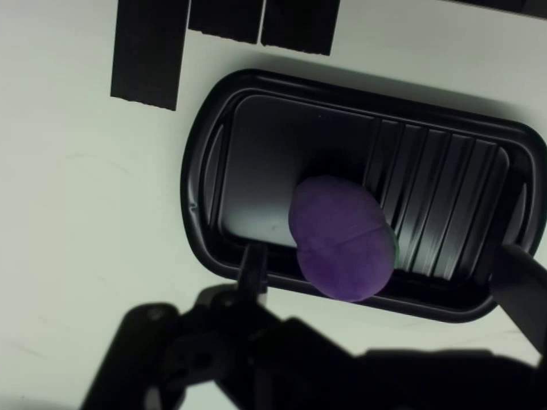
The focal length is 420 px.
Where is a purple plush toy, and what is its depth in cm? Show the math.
Pixel: (337, 224)
Edge pixels: (327, 176), (358, 300)
Span in the image = sqrt((358 - 327)**2 + (300 - 176)**2) = 128 px
Physical span ~ 8.8 cm
Depth = focal length * physical span / span in the image = 420 * 8.8 / 128 = 28.9 cm
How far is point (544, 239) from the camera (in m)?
0.329
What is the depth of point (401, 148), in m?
0.309
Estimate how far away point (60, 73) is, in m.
0.314
